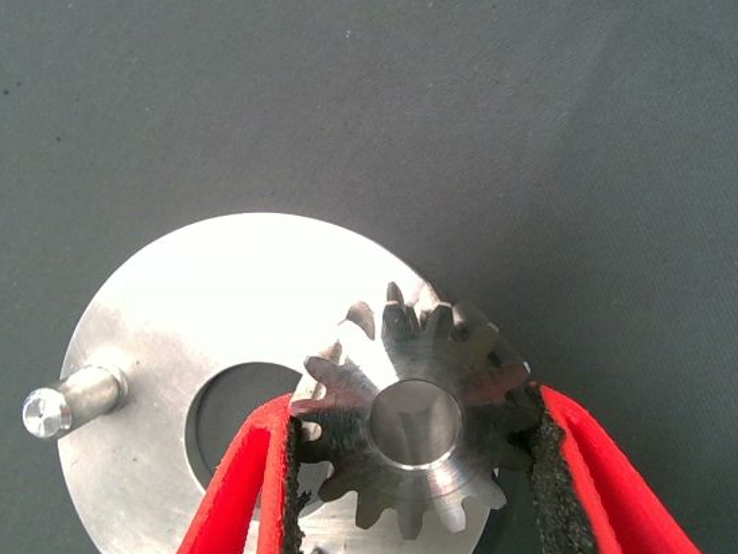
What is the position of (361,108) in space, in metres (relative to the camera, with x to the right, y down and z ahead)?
(-0.002, -0.048, 0.147)

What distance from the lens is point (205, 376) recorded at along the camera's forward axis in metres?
0.15

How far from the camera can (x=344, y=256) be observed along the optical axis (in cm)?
14.6

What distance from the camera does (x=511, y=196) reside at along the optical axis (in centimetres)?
14.4

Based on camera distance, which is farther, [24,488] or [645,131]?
[24,488]

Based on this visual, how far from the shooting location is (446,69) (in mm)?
144

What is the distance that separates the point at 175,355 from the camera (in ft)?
0.51

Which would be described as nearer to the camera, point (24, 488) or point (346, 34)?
point (346, 34)

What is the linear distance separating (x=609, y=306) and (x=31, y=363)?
0.582 feet

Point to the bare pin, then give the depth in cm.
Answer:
[66, 403], 13.4 cm

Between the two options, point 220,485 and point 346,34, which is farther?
point 346,34

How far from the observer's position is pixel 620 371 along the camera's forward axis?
0.473 feet

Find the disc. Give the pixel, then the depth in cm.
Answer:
(160, 495), 15.8 cm

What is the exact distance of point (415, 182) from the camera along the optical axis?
0.483 ft

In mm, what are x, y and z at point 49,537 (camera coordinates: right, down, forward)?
(-106, 86, 168)

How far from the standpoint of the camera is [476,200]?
145 millimetres

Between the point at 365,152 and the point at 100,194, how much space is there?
0.08 meters

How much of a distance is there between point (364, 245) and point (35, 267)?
105 millimetres

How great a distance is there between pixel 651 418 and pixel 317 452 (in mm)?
106
